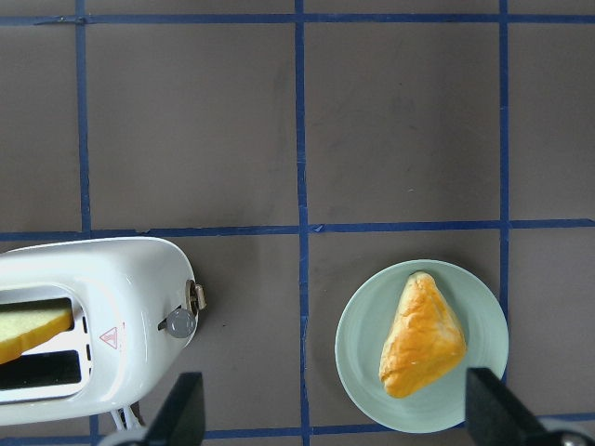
[request] Find: distance between gripper tips and the toaster located at <94, 280>. In cm, please. A rough figure will do.
[reply] approx. 24 centimetres
